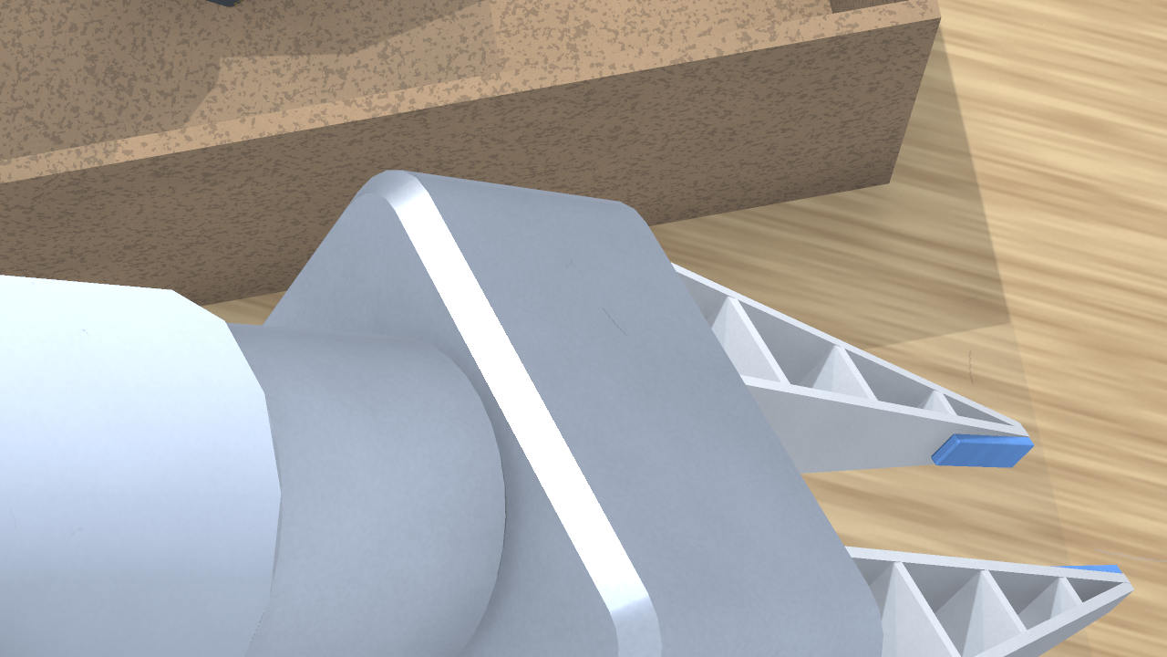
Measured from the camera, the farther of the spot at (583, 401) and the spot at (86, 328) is the spot at (583, 401).
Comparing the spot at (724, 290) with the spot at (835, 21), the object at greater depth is the spot at (835, 21).
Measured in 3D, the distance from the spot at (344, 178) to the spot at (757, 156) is 0.115 meters.
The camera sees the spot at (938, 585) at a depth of 0.393 meters.
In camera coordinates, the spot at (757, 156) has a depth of 0.604 meters.
